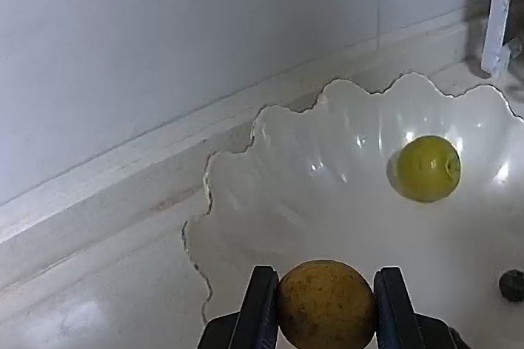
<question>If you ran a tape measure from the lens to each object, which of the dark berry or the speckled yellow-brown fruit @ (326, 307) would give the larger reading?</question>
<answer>the dark berry</answer>
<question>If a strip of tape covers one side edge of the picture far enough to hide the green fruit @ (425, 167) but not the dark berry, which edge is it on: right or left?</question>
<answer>left</answer>
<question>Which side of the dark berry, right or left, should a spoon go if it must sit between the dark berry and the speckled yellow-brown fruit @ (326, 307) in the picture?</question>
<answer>left</answer>
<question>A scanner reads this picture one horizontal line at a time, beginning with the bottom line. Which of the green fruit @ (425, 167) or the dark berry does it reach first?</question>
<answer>the dark berry</answer>
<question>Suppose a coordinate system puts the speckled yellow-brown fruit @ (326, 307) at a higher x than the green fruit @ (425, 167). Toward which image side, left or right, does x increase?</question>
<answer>left</answer>
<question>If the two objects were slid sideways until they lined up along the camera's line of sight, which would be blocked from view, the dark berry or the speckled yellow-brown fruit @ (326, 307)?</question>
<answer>the dark berry</answer>
